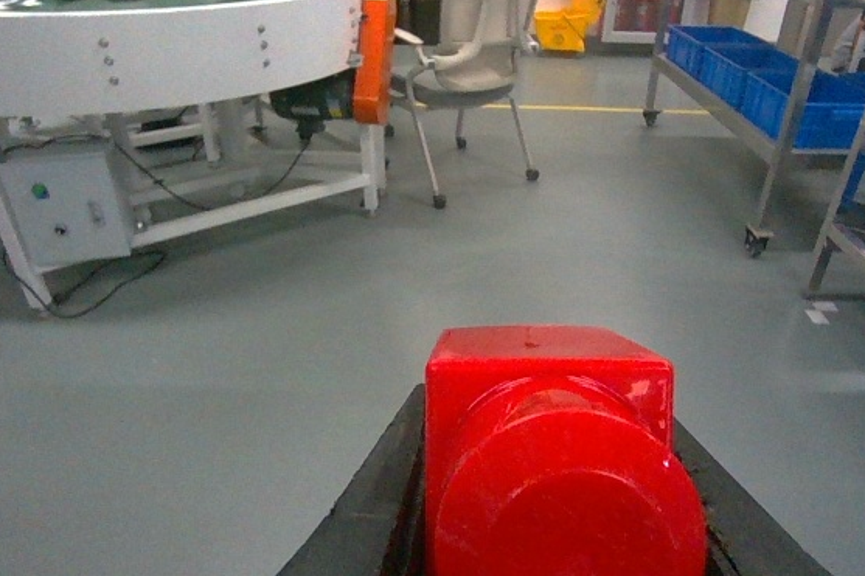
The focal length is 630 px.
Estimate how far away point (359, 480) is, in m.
0.073
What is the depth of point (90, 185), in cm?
170.3
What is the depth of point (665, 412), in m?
0.077
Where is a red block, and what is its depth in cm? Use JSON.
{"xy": [566, 522], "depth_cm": 6.1}
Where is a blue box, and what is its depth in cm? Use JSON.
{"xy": [726, 69], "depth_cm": 253.4}
